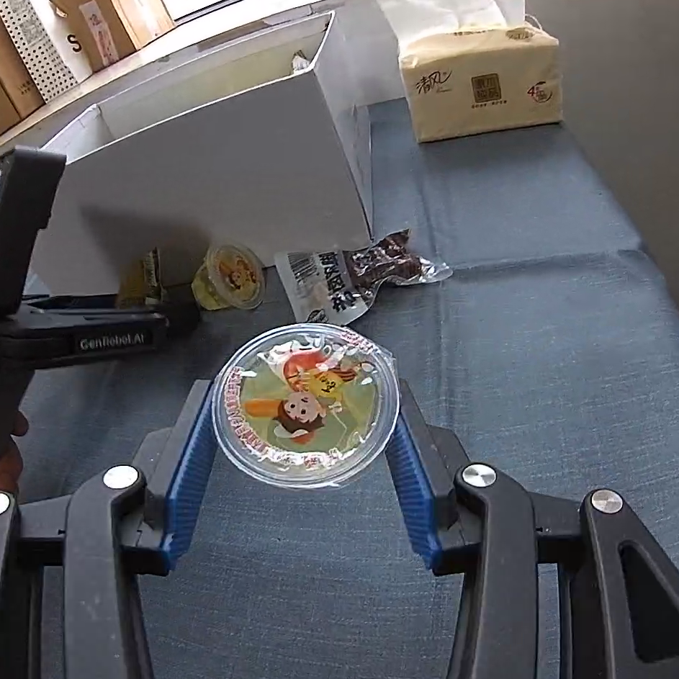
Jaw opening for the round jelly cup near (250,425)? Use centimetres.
4.8 cm
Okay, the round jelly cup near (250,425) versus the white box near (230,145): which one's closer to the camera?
The round jelly cup
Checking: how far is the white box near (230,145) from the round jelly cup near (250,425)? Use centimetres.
17.7 cm
